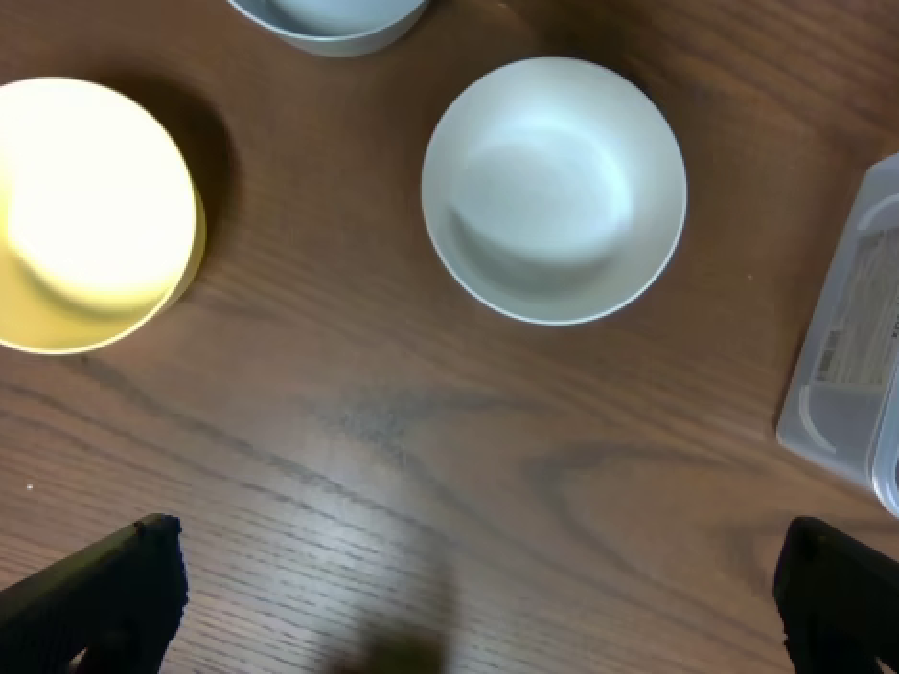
Planning a pinch grasp: is the white bowl @ (554,165) narrower than the 5 centimetres finger gap?

no

